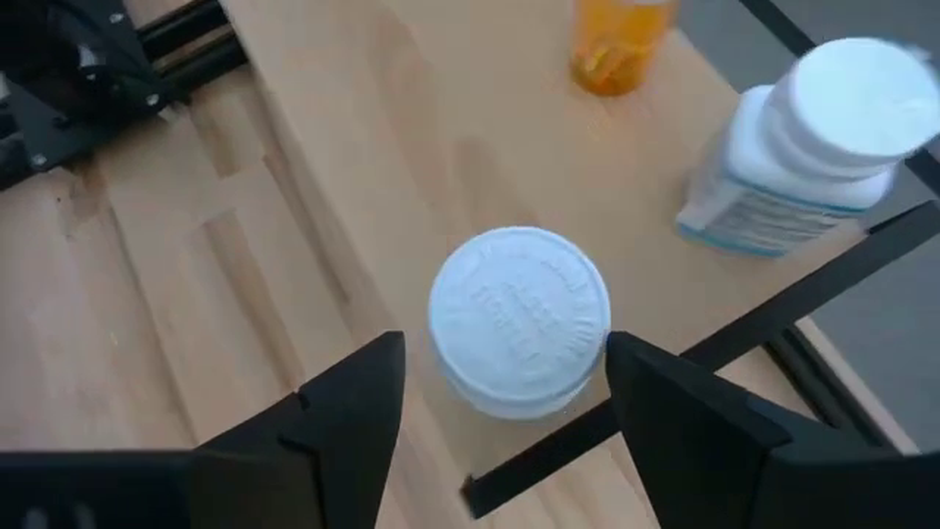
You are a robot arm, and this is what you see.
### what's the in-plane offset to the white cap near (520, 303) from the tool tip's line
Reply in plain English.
0.1 inches to the right and 0.3 inches up, roughly.

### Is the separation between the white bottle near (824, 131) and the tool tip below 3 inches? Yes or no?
No.

